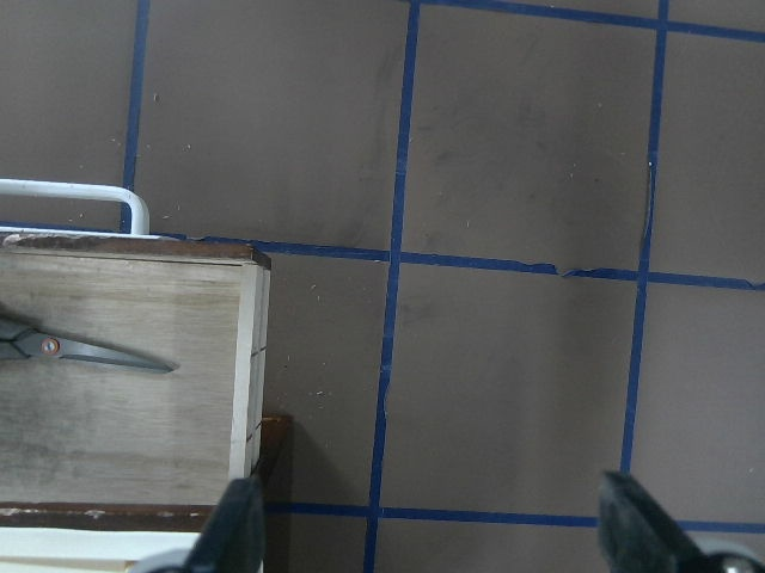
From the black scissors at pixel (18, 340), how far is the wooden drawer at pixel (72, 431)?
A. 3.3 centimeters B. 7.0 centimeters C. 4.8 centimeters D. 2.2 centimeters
B
